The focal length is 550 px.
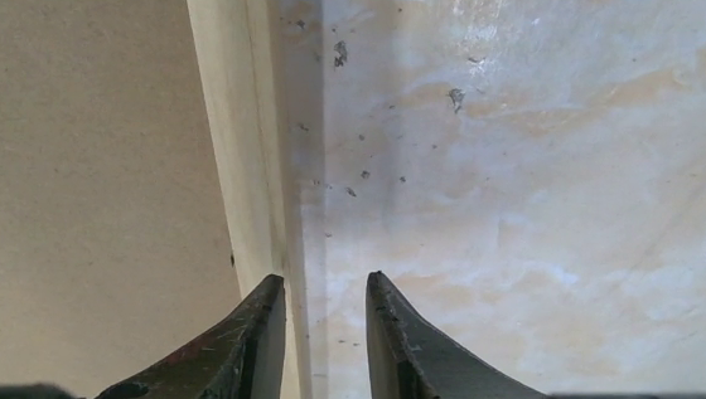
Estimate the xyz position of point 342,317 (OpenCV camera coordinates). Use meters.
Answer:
(-0.004, 0.042, 0.192)

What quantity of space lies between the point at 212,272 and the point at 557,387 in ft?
0.491

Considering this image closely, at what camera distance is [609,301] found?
0.604ft

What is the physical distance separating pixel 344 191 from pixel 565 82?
0.204 ft

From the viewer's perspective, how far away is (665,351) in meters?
0.205

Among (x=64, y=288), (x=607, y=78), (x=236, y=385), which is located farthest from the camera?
(x=64, y=288)

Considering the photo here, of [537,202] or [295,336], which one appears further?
[295,336]

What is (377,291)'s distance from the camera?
0.410 feet

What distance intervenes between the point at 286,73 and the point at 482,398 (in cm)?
8.7

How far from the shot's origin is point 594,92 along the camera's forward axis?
130 millimetres

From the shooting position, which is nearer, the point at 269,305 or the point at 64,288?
the point at 269,305

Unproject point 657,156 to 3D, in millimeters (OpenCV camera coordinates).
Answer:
(79, -11, 143)

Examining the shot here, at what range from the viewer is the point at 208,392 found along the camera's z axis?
2.73 inches

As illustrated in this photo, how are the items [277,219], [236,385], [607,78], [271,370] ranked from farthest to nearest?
[277,219] → [607,78] → [271,370] → [236,385]

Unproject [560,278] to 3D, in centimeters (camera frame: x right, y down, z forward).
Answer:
(6.7, 2.6, 17.6)

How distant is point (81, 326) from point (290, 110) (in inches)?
4.61

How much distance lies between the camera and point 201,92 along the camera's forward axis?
122 mm

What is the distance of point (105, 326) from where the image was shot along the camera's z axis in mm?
187

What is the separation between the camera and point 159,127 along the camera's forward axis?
0.130 m

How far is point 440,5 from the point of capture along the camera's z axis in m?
0.116

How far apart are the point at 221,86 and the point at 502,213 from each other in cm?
8.7

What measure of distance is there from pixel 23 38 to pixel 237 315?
7.6cm

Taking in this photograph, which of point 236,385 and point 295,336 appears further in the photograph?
point 295,336
